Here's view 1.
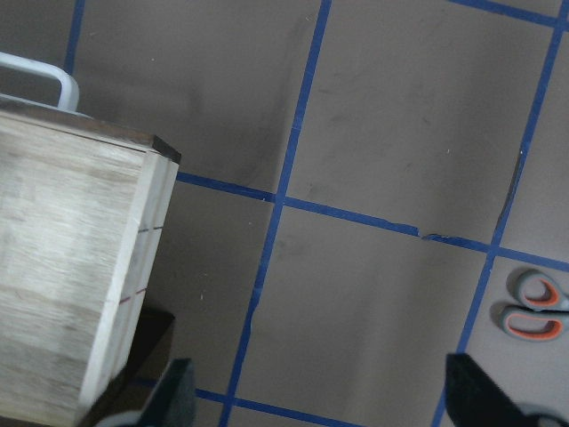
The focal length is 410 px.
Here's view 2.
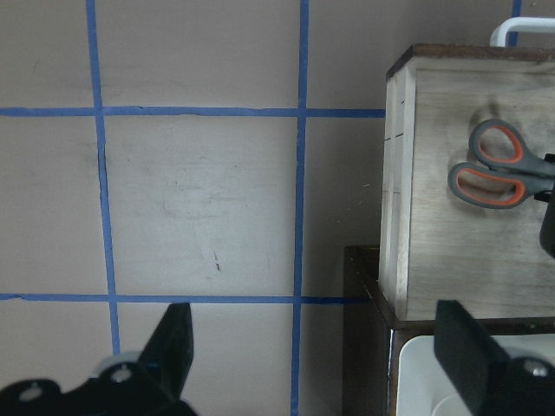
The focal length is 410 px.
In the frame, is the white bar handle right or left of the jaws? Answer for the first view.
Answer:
left
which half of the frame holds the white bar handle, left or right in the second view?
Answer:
right
